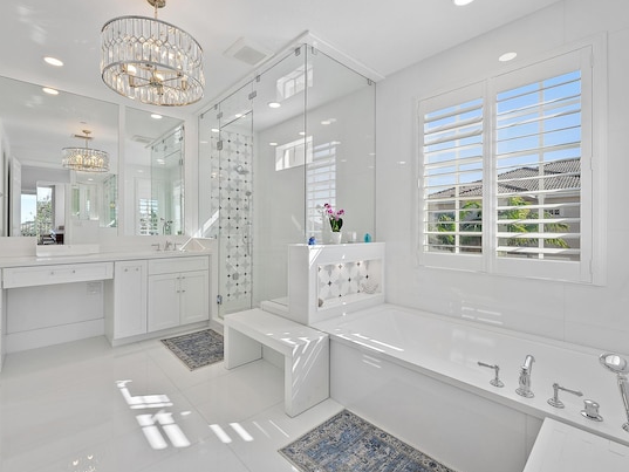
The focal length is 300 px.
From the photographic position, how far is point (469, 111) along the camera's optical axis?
2.45 metres

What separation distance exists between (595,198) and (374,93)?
6.54 ft

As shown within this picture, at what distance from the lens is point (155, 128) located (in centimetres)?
357

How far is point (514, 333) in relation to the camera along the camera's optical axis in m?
2.22

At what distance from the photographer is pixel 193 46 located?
194 centimetres

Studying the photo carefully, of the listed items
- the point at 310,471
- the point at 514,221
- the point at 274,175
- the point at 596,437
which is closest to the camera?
the point at 596,437

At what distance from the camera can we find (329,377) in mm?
2197

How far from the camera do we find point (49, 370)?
7.81 feet

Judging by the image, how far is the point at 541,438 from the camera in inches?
47.9

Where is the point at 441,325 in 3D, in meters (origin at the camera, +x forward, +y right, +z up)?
(2.48, 0.99, -0.71)

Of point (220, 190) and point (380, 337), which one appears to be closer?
point (380, 337)

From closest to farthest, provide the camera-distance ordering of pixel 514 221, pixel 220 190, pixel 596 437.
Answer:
pixel 596 437 → pixel 514 221 → pixel 220 190

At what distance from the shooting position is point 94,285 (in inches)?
124

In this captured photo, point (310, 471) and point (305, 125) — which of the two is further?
point (305, 125)

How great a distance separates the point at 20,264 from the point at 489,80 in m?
4.02

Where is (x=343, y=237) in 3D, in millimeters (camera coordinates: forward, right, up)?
(2926, 267, -10)

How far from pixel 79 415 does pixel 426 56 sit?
3.80 metres

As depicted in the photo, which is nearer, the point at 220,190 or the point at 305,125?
the point at 305,125

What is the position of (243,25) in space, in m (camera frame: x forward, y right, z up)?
(2.21, -0.55, 1.58)

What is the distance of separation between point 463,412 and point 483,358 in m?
0.77

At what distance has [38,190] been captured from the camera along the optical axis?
2.78 m

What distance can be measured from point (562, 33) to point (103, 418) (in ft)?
12.7

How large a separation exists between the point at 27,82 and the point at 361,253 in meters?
3.59
